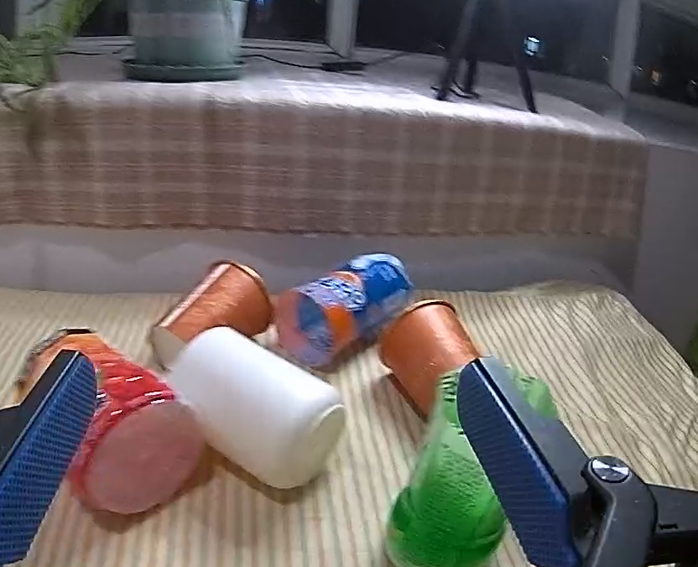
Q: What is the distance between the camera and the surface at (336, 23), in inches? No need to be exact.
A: 43 inches.
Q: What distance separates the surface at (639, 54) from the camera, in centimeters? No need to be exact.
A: 132 centimeters.
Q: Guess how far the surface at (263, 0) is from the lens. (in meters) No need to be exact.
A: 1.07 meters.
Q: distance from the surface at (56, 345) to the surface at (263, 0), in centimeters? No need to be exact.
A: 107 centimeters.
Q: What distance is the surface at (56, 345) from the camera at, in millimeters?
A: 269 millimeters.
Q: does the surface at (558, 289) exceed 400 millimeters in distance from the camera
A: Yes.
